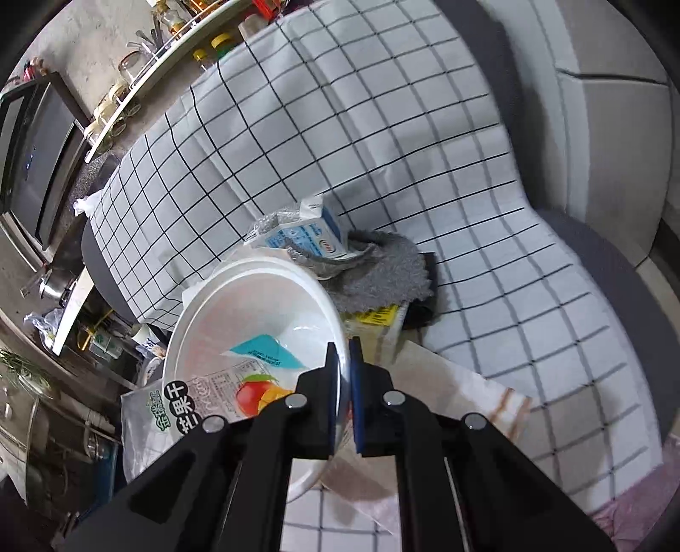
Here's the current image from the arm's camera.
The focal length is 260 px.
[INFO] the point at (270,368) depth estimate: 17.1 cm
[INFO] lens-to-point at (341,245) distance: 28.2 cm
[INFO] measured depth of the point at (436,351): 21.9 cm
[INFO] the point at (414,390) range from camera: 18.8 cm
[INFO] the point at (536,410) distance from viewpoint: 13.8 cm
[INFO] lens-to-point at (419,259) distance: 23.8 cm
[INFO] the point at (215,189) depth from viewpoint: 28.7 cm
[INFO] measured distance the point at (419,259) to the point at (414,390): 11.9 cm
